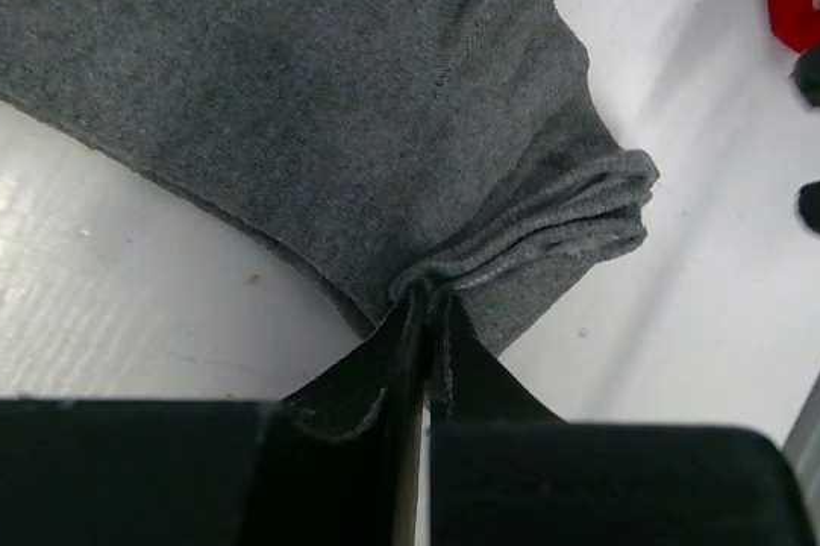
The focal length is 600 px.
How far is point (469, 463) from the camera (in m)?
0.032
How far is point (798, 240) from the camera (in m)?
0.232
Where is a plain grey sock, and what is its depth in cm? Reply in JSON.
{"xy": [308, 64], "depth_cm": 12.6}
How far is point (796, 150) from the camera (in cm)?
22.0
